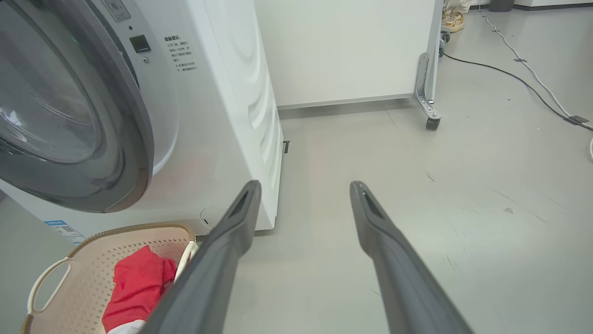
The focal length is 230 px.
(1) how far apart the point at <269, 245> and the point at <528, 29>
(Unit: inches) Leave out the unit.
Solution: 91.2
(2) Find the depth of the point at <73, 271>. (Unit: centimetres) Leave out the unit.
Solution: 43.7
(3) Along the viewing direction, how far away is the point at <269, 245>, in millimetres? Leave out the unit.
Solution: 555
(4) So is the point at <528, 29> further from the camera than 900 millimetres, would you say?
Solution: yes
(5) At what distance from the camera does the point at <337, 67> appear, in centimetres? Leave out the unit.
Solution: 85.3
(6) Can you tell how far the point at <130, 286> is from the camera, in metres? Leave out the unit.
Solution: 0.370
